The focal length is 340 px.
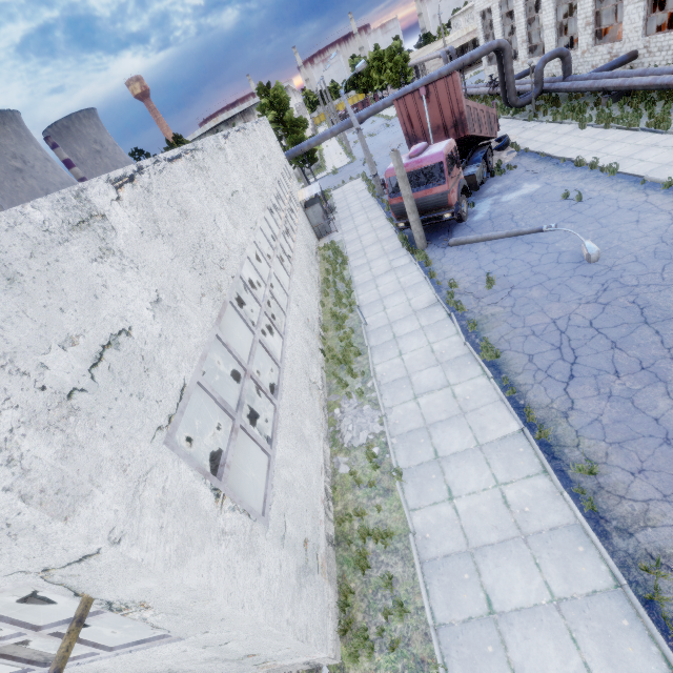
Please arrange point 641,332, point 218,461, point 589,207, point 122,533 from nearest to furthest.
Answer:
1. point 122,533
2. point 641,332
3. point 218,461
4. point 589,207

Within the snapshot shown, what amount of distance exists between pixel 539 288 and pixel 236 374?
12.1 meters

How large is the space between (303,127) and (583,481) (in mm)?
30759

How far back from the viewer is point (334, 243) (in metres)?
21.7

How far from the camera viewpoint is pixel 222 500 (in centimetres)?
475

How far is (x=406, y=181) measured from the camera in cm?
1425

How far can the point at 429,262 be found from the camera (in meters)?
14.6

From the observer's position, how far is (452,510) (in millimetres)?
7086

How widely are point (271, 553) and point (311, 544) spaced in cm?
154

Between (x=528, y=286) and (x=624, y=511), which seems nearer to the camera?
(x=624, y=511)

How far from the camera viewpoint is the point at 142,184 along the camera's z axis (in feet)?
19.4

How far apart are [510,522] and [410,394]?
13.3 ft

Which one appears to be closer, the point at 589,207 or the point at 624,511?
the point at 624,511

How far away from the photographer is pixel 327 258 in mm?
19625

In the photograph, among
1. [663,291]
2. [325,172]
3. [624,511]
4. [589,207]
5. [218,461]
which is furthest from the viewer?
[325,172]

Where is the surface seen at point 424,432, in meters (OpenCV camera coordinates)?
(2.29, 2.50, 8.76)

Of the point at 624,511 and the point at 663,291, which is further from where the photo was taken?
the point at 663,291

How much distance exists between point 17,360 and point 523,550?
7857 mm

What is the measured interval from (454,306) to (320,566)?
28.6 feet

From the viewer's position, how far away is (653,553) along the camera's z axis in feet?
17.6

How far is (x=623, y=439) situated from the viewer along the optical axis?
6742 millimetres

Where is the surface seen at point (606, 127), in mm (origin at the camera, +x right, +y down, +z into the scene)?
(14077, -10894, 17562)

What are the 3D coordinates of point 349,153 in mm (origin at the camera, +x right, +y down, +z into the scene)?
(1713, -23909, 43844)
